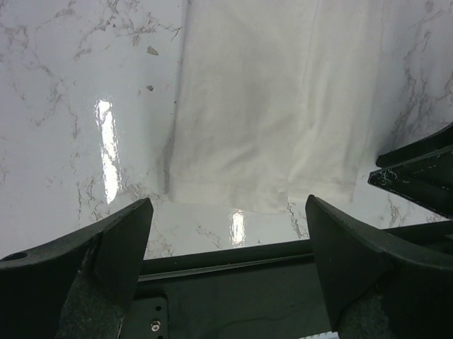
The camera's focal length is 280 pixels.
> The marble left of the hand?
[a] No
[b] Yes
b
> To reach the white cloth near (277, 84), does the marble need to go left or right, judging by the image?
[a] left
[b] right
b
